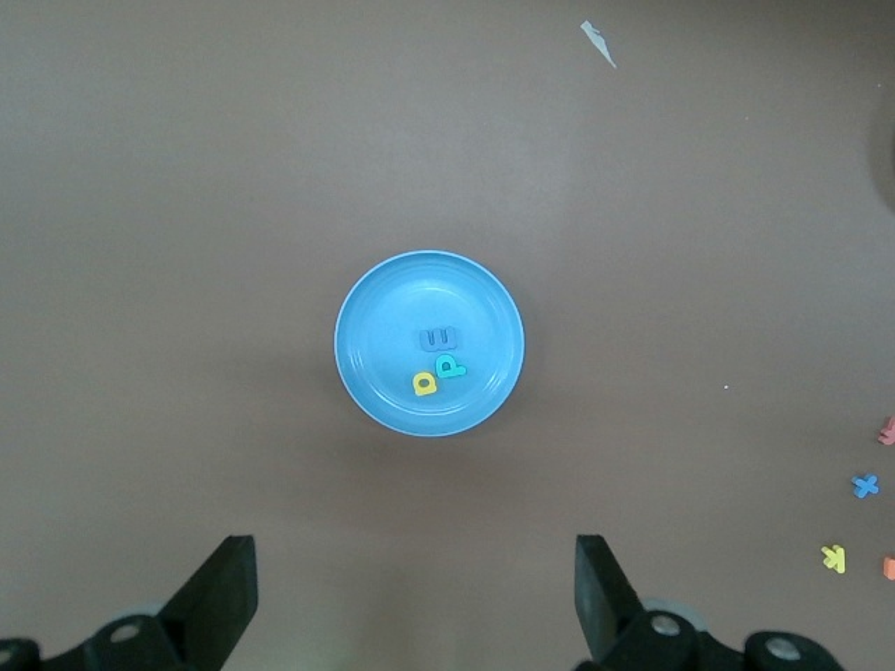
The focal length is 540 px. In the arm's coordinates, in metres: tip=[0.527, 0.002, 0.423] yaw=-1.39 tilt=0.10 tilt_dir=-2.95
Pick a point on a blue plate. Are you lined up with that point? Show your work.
Blue plate: pixel (430, 336)
Going straight down, the gripper lands at: (441, 324)
Gap right in the image ≈ -0.013 m
Gap up in the image ≈ -0.012 m
Image right, in the arm's axes = (cos(yaw), sin(yaw)) = (cos(-1.39), sin(-1.39)) = (0.180, -0.984)
Image up, in the arm's axes = (-sin(yaw), cos(yaw)) = (0.984, 0.180)
Move = gap right × image right + gap up × image up = -0.013 × (0.180, -0.984) + (-0.012) × (0.984, 0.180) = (-0.014, 0.011) m
Goal = tip + move = (0.527, 0.002) + (-0.014, 0.011) = (0.513, 0.013) m
Length of the move = √((-0.014)² + 0.011²) = 0.018 m
Lined up (within 0.02 m)? 0.018 < 0.02, so yes
